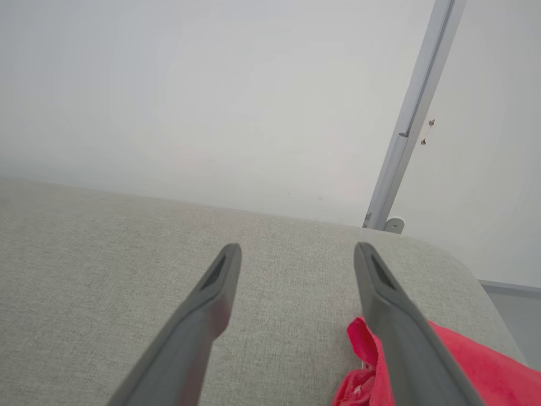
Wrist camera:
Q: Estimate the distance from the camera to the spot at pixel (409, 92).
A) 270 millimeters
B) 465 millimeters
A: B
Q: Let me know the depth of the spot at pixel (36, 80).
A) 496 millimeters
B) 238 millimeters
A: A
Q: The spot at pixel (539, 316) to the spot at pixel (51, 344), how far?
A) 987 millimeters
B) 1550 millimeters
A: A
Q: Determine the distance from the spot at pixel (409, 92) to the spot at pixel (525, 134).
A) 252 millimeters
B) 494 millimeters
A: A
